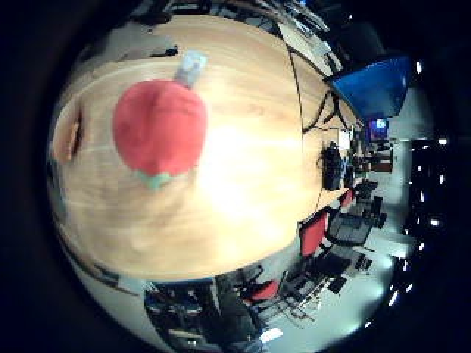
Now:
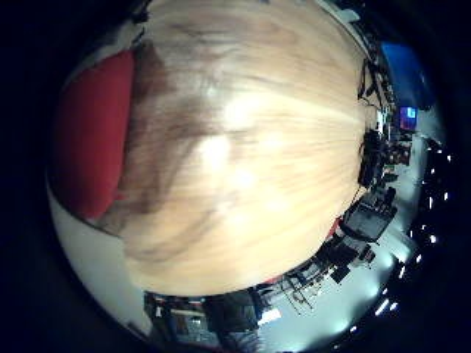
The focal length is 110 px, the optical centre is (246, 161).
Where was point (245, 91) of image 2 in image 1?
[241, 139]
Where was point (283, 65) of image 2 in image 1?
[254, 127]
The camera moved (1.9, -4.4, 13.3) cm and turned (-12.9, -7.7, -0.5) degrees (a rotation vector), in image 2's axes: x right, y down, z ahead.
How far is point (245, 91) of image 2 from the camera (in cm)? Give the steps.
In image 1: (241, 139)
Lens distortion: too large to triangulate
Depth by eye ≈ 6.2 cm
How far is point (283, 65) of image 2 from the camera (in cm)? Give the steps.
In image 1: (254, 127)
Lens distortion: too large to triangulate
Depth by eye ≈ 6.4 cm
